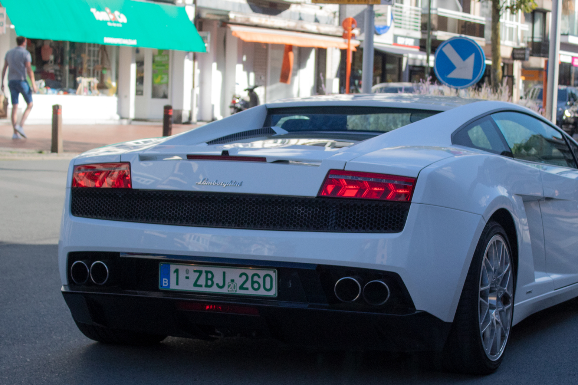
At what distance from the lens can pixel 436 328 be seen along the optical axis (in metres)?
4.61

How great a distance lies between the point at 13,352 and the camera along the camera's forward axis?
17.6 ft

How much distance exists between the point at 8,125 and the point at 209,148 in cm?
2346

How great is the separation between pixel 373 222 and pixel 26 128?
2349 centimetres

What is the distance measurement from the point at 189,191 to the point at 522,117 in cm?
234

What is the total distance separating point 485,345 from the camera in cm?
496

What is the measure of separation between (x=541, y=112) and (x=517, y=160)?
18.7 m

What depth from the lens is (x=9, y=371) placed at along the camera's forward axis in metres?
5.00

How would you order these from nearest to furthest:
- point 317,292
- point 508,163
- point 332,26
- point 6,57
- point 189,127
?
point 317,292, point 508,163, point 6,57, point 189,127, point 332,26

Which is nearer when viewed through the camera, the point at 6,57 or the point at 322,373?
the point at 322,373

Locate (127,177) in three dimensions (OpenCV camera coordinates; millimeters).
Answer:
(-709, -64, 4887)

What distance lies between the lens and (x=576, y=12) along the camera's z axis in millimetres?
66502

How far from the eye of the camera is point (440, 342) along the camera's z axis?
4.68m

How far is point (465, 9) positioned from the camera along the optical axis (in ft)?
180

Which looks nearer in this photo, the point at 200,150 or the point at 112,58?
the point at 200,150

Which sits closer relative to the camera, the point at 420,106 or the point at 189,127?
the point at 420,106

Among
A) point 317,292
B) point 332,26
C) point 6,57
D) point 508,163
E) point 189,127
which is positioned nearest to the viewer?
point 317,292

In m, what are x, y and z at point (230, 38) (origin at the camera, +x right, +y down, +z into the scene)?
(-1.91, -5.04, 36.52)

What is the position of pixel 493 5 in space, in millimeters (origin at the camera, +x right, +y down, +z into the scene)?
(5874, -5376, 31651)

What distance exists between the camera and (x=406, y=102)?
585 cm

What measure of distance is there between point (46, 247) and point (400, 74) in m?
39.6

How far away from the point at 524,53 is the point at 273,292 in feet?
134

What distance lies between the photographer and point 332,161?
4554mm
